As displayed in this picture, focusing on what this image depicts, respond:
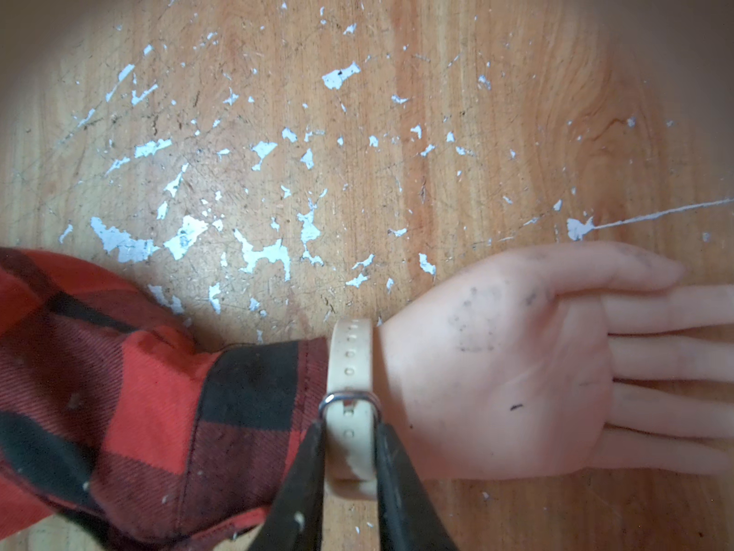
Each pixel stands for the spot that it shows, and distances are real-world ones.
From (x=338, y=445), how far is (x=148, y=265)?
0.428 ft

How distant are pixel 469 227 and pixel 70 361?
16.8cm

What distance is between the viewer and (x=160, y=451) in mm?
94

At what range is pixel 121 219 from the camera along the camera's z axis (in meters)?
0.153

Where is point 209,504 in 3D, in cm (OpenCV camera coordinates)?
(-5.0, 6.7, 9.5)

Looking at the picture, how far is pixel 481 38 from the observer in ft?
0.538

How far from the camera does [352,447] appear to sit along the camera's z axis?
0.093m

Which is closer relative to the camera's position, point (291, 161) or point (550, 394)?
point (550, 394)

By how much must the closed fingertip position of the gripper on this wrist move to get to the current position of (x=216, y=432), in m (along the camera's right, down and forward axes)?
(-0.043, -0.002, 0.000)

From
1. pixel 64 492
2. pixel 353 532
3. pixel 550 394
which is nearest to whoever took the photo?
pixel 64 492

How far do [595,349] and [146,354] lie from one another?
0.553 ft

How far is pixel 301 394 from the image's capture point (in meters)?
0.104

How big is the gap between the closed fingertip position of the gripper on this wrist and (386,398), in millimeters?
22

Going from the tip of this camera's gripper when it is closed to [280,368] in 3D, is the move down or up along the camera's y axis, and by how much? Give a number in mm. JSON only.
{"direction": "up", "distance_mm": 18}

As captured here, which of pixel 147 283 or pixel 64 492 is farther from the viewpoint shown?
pixel 147 283

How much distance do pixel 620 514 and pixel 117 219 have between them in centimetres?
28.1

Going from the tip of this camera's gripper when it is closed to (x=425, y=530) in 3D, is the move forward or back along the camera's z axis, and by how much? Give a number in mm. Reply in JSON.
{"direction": "back", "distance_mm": 35}

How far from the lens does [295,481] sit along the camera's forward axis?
0.073 meters

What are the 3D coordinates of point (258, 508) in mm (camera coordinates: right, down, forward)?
(-35, 69, 98)

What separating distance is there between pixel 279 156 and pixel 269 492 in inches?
5.38

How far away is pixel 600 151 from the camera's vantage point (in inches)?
6.40

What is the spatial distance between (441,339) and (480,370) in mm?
18

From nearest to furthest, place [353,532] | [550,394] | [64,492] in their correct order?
[64,492]
[550,394]
[353,532]

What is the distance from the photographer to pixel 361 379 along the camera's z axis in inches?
3.92

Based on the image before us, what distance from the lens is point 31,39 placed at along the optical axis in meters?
0.156

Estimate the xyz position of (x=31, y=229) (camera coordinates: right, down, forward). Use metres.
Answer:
(-0.176, -0.022, 0.151)
